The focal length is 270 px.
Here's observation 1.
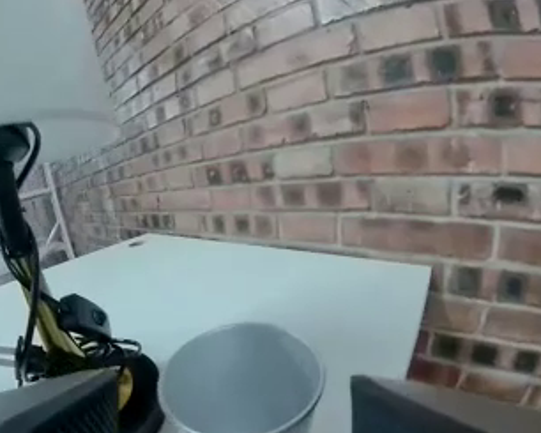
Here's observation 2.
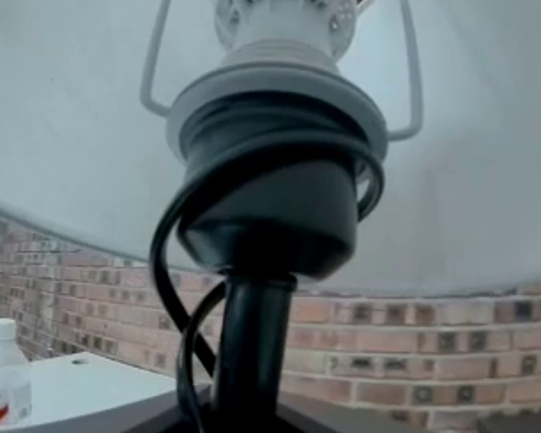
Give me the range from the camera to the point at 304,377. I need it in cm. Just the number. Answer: 55.9
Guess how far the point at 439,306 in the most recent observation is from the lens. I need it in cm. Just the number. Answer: 52.1
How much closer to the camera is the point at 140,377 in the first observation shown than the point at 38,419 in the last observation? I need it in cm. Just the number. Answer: 12.0
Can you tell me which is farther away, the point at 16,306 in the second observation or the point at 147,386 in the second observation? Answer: point at 16,306 in the second observation
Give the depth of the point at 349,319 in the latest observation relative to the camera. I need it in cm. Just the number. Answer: 57.0
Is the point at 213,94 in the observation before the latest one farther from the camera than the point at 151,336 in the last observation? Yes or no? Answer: no
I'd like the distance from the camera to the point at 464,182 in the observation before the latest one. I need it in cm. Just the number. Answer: 33.8
